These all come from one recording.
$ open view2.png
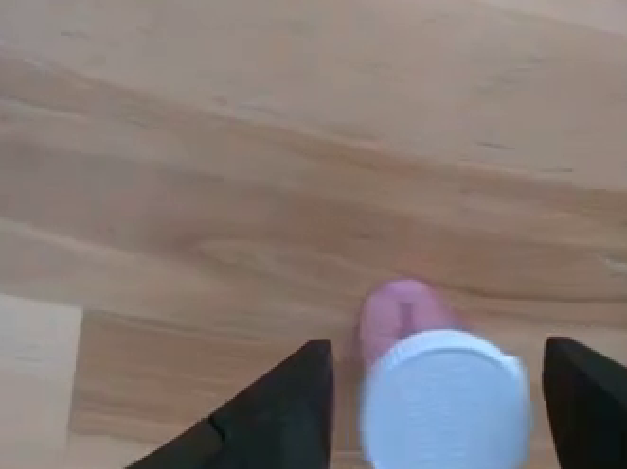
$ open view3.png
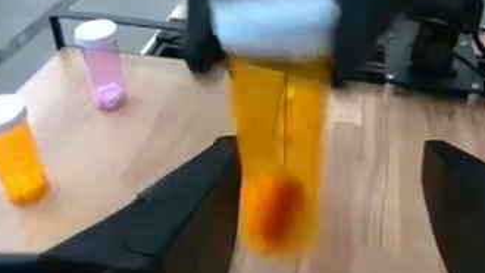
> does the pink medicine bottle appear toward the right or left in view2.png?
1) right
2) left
1
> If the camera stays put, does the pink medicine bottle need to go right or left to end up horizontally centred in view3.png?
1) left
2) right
2
